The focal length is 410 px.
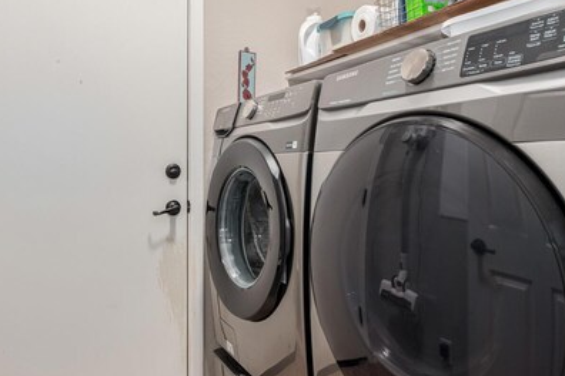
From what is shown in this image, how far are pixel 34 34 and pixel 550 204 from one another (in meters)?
1.71

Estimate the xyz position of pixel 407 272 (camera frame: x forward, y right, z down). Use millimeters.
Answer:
(778, 226, 152)

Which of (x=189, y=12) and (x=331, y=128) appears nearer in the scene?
(x=331, y=128)

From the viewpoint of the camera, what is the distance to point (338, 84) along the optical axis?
1.01 m

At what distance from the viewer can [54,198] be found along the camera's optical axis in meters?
1.58

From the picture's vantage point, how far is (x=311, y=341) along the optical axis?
107cm

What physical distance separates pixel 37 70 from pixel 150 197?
2.17ft

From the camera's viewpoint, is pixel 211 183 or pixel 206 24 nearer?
pixel 211 183

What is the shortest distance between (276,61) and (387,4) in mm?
720

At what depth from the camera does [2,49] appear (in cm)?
145

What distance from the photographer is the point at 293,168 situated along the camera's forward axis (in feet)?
3.70

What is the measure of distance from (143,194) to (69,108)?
17.8 inches

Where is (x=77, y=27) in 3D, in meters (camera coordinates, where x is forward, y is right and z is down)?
(1.58, -0.82, -0.64)

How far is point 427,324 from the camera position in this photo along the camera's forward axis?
29.4 inches

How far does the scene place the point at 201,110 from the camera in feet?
6.04

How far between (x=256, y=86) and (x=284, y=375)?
1.33 meters

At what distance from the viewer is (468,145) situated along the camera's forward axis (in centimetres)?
68

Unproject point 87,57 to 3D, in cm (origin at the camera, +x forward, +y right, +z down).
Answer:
(161, -79, -53)

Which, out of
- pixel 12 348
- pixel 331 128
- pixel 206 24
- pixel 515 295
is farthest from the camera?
pixel 206 24

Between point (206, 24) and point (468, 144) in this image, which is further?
point (206, 24)

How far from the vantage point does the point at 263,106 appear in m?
1.35

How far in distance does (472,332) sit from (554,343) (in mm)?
114

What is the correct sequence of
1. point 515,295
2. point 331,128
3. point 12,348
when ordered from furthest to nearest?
point 12,348
point 331,128
point 515,295
